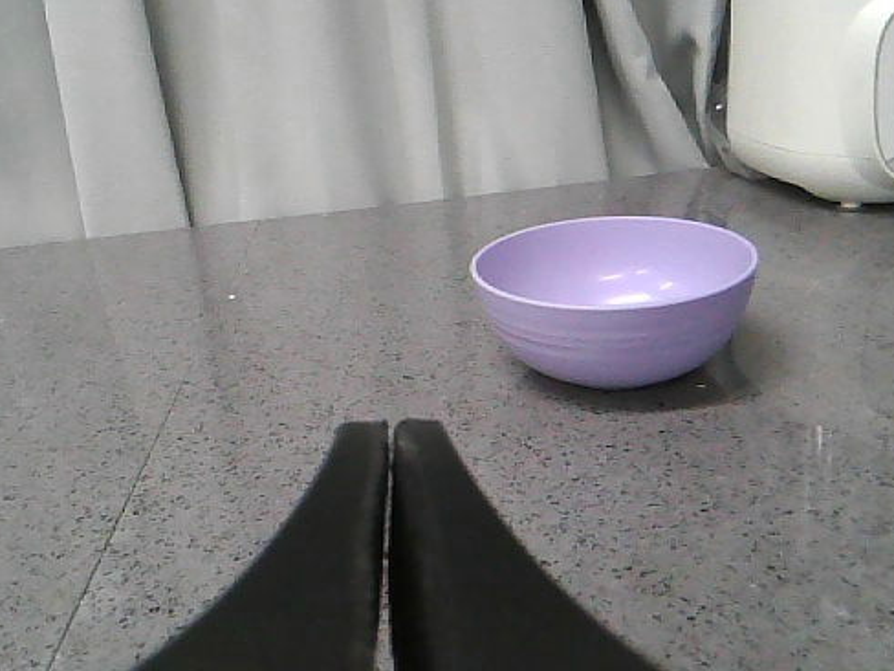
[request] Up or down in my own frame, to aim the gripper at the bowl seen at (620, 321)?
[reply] down
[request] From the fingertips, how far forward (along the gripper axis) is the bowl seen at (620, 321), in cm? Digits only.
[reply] 25.9
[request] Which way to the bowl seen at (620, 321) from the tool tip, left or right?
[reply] right
